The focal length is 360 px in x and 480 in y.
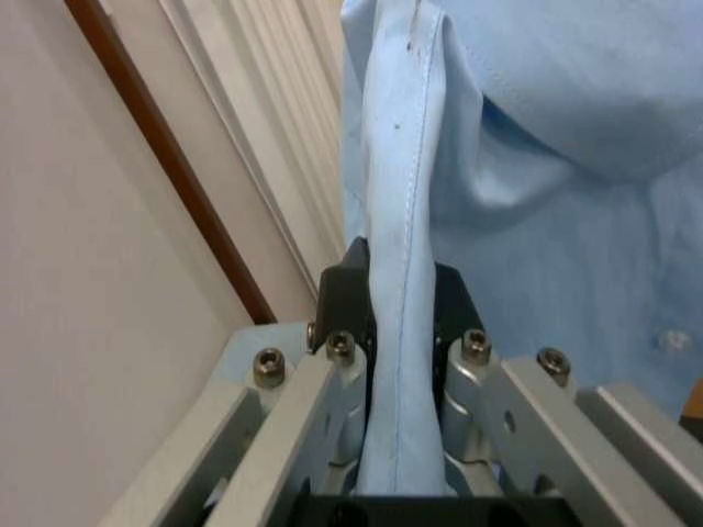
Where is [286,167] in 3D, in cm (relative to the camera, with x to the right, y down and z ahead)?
(-21.3, -25.0, 120.2)

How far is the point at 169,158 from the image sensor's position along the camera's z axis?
0.80m

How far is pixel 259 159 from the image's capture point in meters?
1.12

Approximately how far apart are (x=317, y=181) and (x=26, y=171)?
0.81m

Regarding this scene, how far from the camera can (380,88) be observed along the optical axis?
12.3 centimetres

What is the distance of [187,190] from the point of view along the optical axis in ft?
2.74

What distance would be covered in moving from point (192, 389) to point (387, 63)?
2.307 feet

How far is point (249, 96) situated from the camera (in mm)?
1065

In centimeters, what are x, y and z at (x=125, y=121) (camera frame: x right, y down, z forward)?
(-46.7, -22.7, 73.6)

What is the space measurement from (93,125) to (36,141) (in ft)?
0.37

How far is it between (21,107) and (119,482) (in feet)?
1.53

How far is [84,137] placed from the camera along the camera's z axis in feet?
2.09

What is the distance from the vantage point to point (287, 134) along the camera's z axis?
3.748 feet

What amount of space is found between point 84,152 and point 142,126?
0.16m

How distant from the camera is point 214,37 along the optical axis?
99.0 centimetres

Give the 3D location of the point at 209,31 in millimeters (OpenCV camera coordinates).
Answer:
(-390, -490, 982)

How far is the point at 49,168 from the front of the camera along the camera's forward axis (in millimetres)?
566
